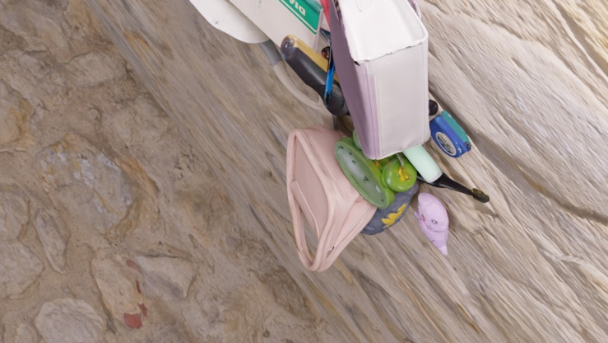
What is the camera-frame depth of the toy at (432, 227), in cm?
112.9
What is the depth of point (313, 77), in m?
0.958
